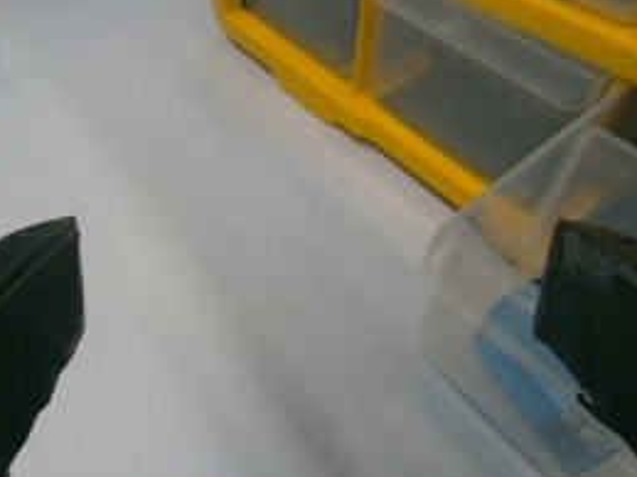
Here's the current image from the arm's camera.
Point 621,65 sits 0.18 m from the camera.
Along the camera's viewing axis, point 217,357 is 0.24 m out.
The picture puts point 473,23 at a depth of 0.22 m.
Looking through the camera, point 409,325 is about 0.25 m away.
Point 116,256 sits 0.27 m from the camera.
Point 402,254 appears at a camera distance of 0.27 m.
The distance from the camera to point 1,161 is 0.30 m.
